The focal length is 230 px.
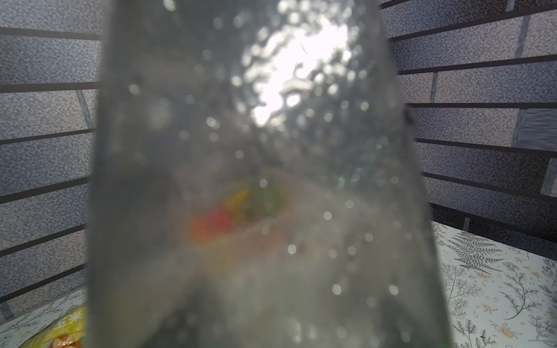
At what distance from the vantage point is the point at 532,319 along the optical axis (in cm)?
33.6

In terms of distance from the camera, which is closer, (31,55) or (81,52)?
(31,55)

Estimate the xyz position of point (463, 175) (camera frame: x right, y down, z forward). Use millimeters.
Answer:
(488, 3, 586)

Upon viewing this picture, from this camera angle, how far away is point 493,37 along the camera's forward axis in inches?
19.15

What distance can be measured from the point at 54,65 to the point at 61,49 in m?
0.030

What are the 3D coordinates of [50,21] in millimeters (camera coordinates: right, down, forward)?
(-417, -260, 436)

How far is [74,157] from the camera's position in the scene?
0.490 m

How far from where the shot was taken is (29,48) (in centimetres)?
42.6

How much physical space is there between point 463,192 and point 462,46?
13.38 inches

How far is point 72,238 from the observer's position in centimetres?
51.0

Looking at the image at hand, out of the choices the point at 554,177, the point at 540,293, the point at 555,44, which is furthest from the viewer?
the point at 554,177

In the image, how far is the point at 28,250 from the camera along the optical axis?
46.9 centimetres

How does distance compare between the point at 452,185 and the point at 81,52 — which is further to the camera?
the point at 452,185

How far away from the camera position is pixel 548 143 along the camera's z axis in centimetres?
45.8

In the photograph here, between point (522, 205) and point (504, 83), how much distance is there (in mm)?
265

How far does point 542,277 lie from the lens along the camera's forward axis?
404mm

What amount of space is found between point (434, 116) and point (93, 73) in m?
0.812
